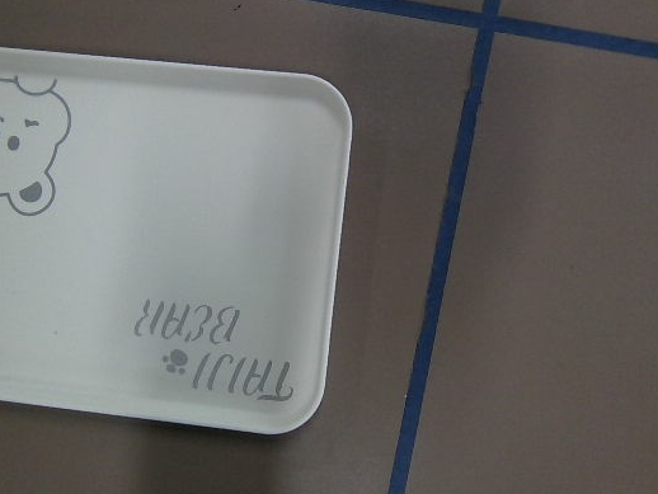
Estimate the real-world distance between the surface at column 429, row 434 and the surface at column 37, row 201. Use millimeters. Leave out the unit. -> 291
Checking: how far is the surface at column 3, row 262 from my camera right now (millimeters)? Leave out the unit. -> 374
The surface at column 66, row 0 closer than 300 millimeters to the lens? Return a boolean. -> false
Can you tell how far the surface at column 429, row 434 is from the camera (millimeters)? Leave out the unit. -> 364
Distance of the surface at column 358, row 137 from the lens (millimeters)? Leave out the unit. -> 374
How far into the scene is the surface at column 37, row 201, counting from the camera (millimeters)? Leave out the unit. -> 376
